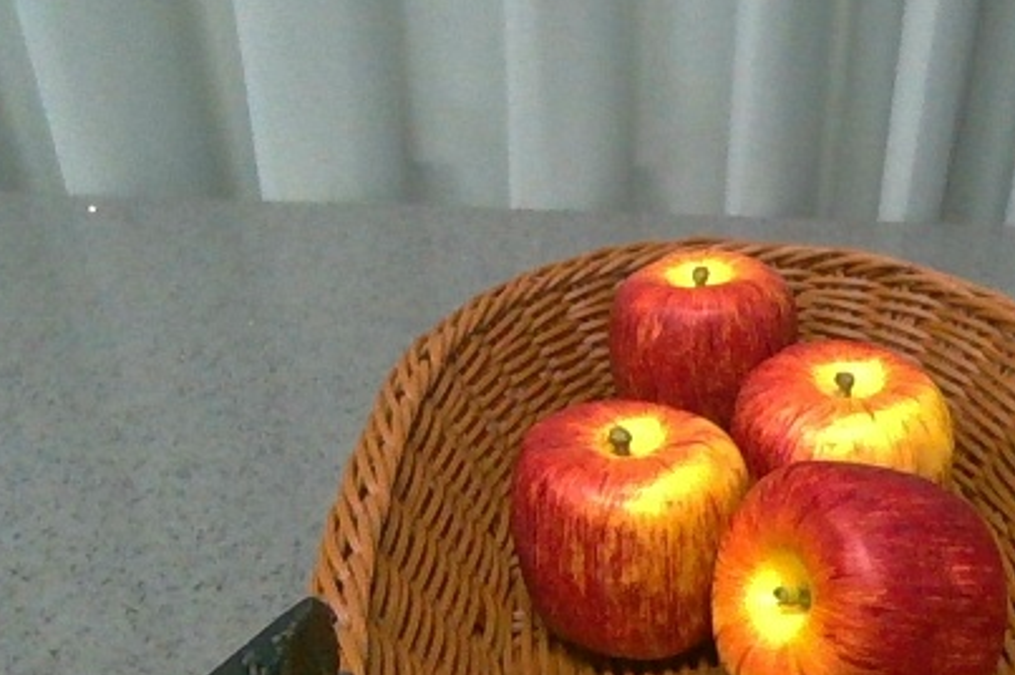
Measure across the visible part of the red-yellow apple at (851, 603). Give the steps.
Actual span: about 7.0 cm
Edge pixels: (714, 603), (1006, 603)
Apparent span = 1006 - 714 = 292 px
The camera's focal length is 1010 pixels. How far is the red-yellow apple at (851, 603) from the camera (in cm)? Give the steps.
Depth = focal length * actual span / apparent span = 1010 * 7.0 / 292 = 24.2 cm
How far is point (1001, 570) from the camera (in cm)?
24.0
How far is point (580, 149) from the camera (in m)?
0.64
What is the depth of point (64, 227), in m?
0.62
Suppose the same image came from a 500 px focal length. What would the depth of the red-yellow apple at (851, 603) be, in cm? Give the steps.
Depth = focal length * actual span / apparent span = 500 * 7.0 / 292 = 12.0 cm
